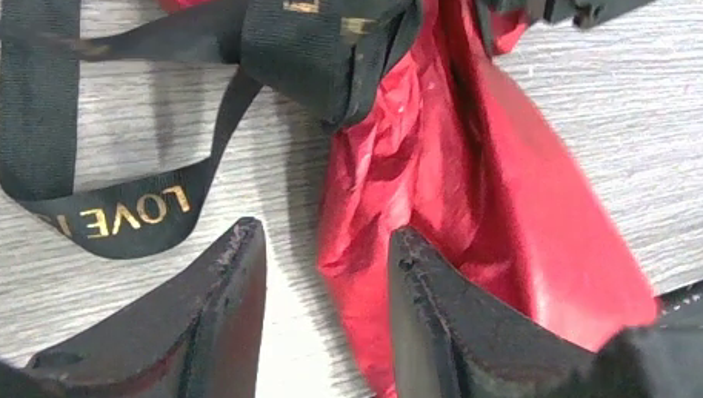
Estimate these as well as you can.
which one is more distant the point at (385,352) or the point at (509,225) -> point at (385,352)
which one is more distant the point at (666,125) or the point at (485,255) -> point at (666,125)
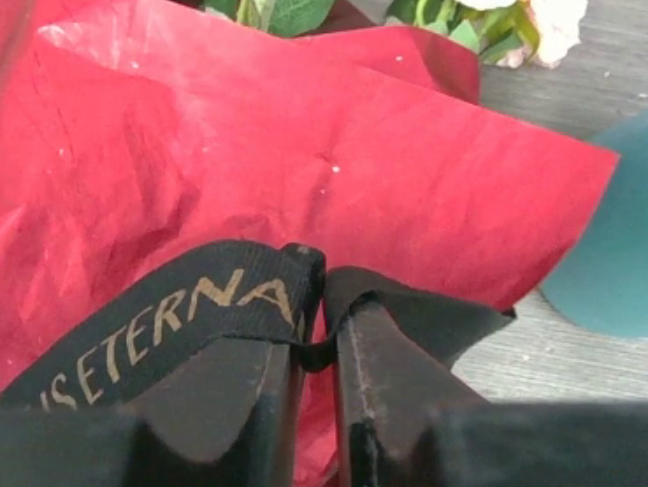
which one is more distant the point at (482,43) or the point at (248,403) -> point at (482,43)
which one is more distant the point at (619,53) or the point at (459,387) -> point at (619,53)
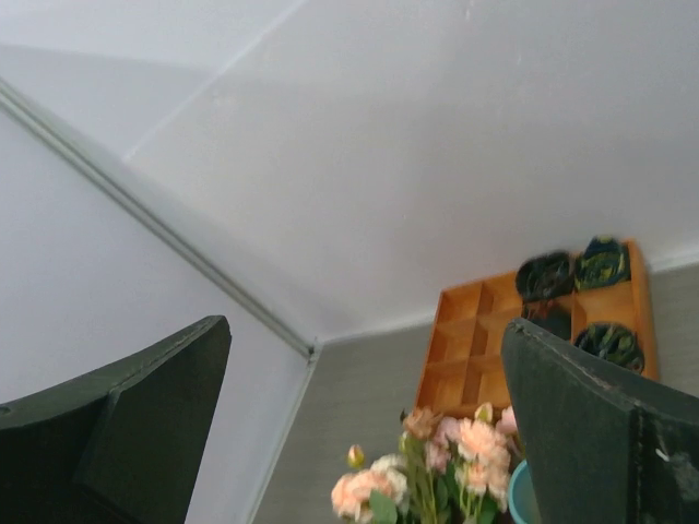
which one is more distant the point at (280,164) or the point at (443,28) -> point at (280,164)
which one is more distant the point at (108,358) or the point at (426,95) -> point at (108,358)
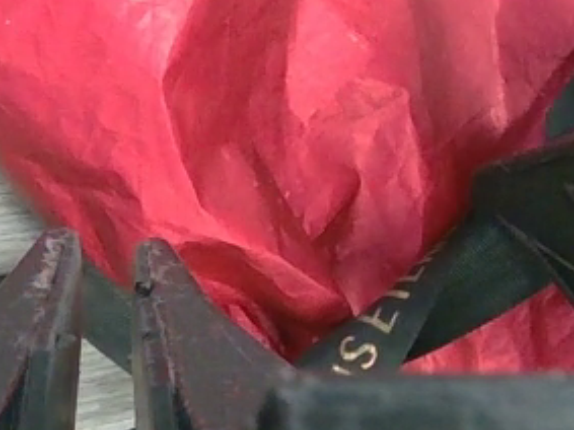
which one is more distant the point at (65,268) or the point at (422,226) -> point at (422,226)
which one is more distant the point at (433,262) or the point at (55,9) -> point at (433,262)
